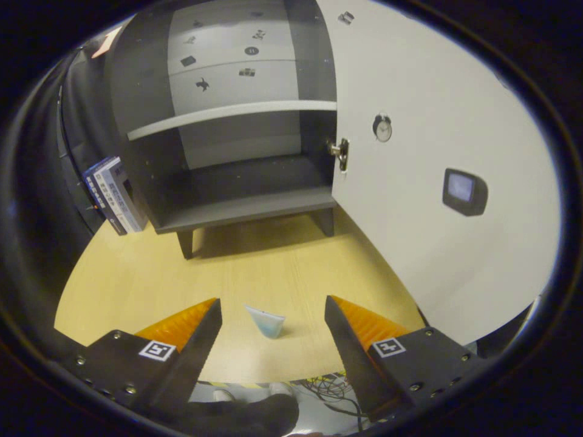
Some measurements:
Of the cabinet door near (428, 182) and the hinge near (340, 152), the more remote from the camera is the hinge.
The estimated distance from the cabinet door near (428, 182) to the hinge near (340, 152) is 18 centimeters.
Between the surface at (271, 84) and the surface at (347, 285), the object deeper in the scene is the surface at (271, 84).
The depth at the wooden table near (136, 286) is 33 centimeters.
Between the surface at (155, 141) and the surface at (317, 175), the one that comes first in depth is the surface at (155, 141).
In camera coordinates, the surface at (153, 196) has a depth of 30 centimeters.
